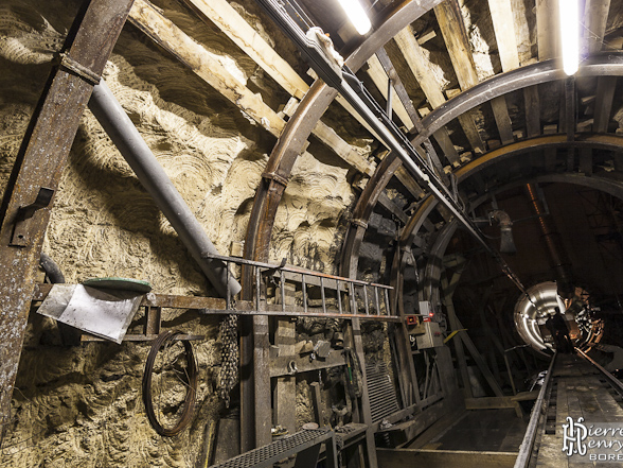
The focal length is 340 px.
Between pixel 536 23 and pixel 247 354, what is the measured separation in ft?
19.8

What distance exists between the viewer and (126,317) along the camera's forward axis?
3.00m

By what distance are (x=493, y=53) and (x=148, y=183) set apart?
523 cm

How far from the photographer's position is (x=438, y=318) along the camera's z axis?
8895 mm

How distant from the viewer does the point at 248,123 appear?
14.9 ft

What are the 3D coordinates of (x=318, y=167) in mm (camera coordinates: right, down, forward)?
(146, -1157, 5784)

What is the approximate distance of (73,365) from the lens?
3.16 m

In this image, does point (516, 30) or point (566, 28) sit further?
point (516, 30)

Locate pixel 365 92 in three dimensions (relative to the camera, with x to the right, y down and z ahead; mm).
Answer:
(664, -1708, 3993)

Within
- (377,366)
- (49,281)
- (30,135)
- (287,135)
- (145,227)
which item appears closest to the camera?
(30,135)

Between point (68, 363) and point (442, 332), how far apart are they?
27.3 ft

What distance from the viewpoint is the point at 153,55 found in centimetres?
378

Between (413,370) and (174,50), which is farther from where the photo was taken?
(413,370)

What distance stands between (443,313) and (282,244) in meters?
6.75

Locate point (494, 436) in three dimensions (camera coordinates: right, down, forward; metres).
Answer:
(3.73, 4.11, 6.56)

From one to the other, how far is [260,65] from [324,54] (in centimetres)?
132

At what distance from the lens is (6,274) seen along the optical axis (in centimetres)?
231

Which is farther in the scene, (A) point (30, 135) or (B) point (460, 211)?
(B) point (460, 211)

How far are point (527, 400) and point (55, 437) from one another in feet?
31.8

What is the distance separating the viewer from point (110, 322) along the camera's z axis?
290cm

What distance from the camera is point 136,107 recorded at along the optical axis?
3.73 meters

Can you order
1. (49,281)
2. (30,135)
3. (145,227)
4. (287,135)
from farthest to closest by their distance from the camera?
(287,135) > (145,227) > (49,281) > (30,135)

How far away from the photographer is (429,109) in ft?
18.6
